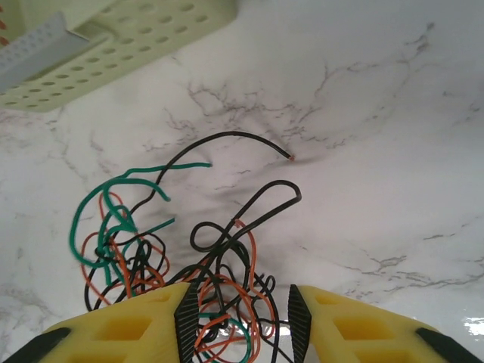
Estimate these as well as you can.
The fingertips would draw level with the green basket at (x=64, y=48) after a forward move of 92 mm.
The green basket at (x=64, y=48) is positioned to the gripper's left.
